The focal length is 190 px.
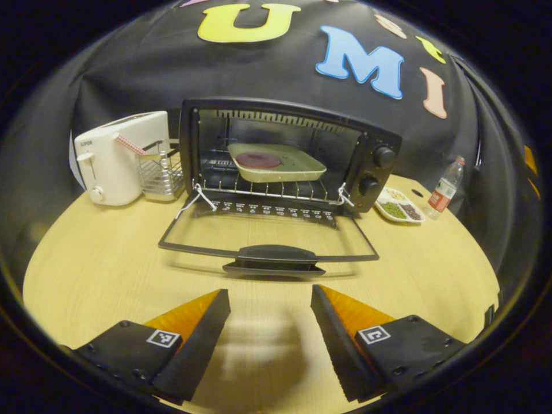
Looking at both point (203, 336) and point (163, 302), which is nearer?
point (203, 336)

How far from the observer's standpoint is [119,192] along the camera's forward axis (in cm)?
25.4

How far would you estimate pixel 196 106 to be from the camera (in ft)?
0.655

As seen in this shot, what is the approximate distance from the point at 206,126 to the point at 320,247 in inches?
11.72

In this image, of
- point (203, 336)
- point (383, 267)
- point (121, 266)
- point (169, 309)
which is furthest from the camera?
point (383, 267)

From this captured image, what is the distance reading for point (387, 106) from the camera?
0.482 metres

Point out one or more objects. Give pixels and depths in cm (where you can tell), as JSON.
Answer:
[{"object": "tabletop", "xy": [98, 270]}, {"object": "door handle", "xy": [273, 254], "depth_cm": 20.0}, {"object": "electric oven", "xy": [287, 155]}, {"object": "wire rack", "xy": [160, 172]}, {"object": "toaster", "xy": [118, 158], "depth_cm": 21.6}]

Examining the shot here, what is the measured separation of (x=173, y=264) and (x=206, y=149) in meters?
0.235

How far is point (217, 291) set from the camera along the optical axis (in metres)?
0.131

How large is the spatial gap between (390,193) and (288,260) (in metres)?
0.420

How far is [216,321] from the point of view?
0.326 ft

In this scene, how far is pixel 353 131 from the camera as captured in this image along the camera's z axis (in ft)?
0.795

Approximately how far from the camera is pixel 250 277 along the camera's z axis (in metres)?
0.216

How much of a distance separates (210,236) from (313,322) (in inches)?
7.96

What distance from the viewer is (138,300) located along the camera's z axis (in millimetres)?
149

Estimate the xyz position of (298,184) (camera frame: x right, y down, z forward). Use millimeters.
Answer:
(40, -47, 330)

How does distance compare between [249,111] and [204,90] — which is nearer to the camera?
[249,111]

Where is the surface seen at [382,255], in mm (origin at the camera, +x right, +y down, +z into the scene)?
(190, 95, 277)
